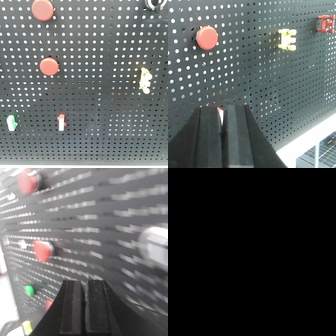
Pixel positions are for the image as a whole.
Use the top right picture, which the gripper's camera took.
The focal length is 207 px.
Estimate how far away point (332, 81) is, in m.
0.651
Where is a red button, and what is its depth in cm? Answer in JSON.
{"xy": [206, 37], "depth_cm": 33.0}
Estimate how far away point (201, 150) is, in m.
0.075
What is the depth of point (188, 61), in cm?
34.5
